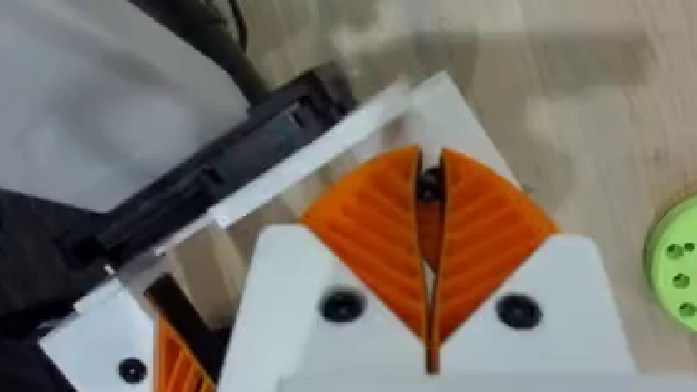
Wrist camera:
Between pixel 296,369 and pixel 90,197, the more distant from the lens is pixel 90,197.
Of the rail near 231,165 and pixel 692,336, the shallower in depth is the rail near 231,165.
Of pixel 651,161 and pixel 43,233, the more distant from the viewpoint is pixel 43,233.
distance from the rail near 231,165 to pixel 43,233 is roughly 149.9 cm
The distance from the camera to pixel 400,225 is 16.4 cm.
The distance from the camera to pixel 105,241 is 19.6 cm.
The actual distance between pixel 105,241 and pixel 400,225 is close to 9.4 cm.
